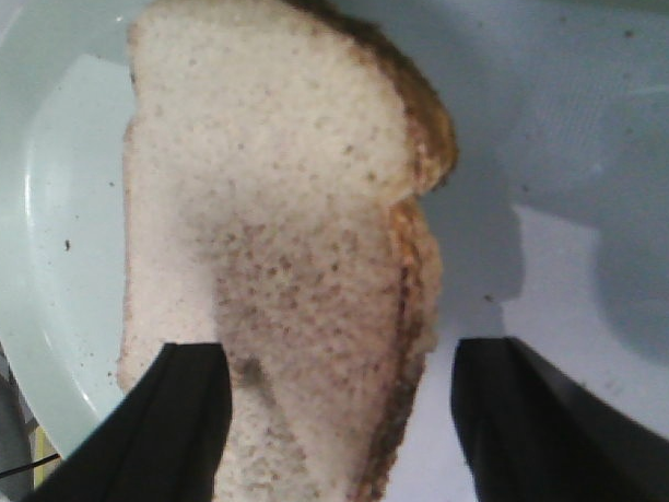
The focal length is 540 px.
[request] So which is further, the surface at (558, 10) or the surface at (59, 495)?
[reply] The surface at (558, 10).
[request] Find the distance between the surface at (82, 386) and the camera. Give it in cm. A rough figure will do.
[reply] 23 cm.
[request] Give the depth of the surface at (20, 165) relative to the camera. Give it in cm. A rough figure will do.
[reply] 22 cm.
[request] Estimate depth: the surface at (69, 168). Give it in cm. A rough figure will do.
[reply] 21 cm.
[request] Distance, the surface at (35, 177) to the surface at (82, 386)? Give it in cm. A rough figure will do.
[reply] 9 cm.
